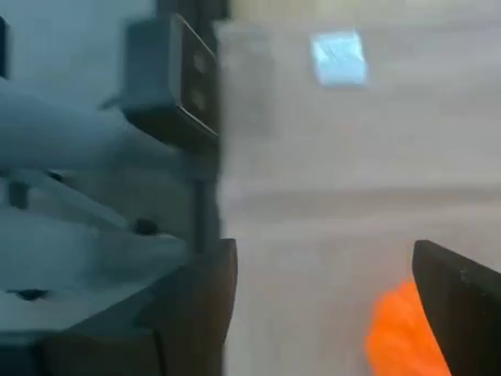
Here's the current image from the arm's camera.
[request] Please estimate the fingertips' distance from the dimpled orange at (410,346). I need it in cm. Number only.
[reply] 6.0
